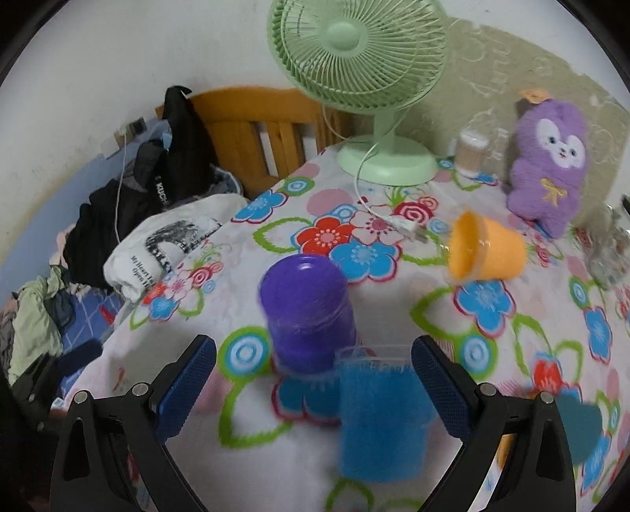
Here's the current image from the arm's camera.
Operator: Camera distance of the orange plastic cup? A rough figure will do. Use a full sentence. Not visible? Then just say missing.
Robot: In camera coordinates, the orange plastic cup has a depth of 7 inches.
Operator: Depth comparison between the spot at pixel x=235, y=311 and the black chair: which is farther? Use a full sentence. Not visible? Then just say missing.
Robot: missing
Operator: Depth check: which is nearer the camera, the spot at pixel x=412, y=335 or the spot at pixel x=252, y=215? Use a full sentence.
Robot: Depth-wise, of the spot at pixel x=412, y=335 and the spot at pixel x=252, y=215, the nearer is the spot at pixel x=412, y=335.
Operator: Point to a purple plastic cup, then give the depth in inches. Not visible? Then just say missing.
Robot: x=307, y=315, 5 inches
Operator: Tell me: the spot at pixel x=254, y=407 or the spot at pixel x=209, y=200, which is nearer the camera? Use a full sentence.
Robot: The spot at pixel x=254, y=407 and the spot at pixel x=209, y=200 differ in depth, and the closer of them is the spot at pixel x=254, y=407.
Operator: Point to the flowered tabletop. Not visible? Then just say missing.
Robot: x=244, y=457
